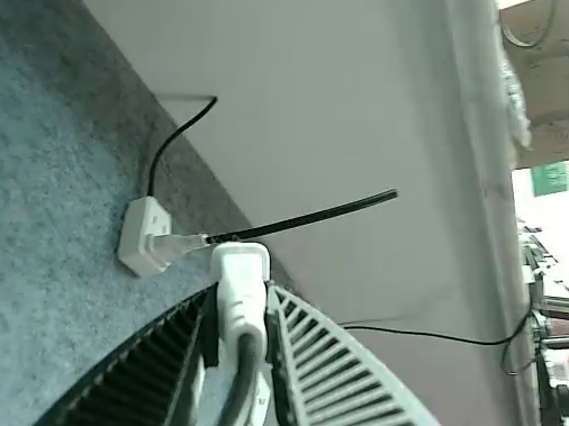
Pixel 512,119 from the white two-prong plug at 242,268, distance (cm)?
36.8
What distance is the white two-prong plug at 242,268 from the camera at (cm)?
12.9
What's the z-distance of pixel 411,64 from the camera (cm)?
40.7
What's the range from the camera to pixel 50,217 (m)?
0.279
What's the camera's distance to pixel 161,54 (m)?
0.407
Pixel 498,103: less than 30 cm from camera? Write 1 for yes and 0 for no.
0
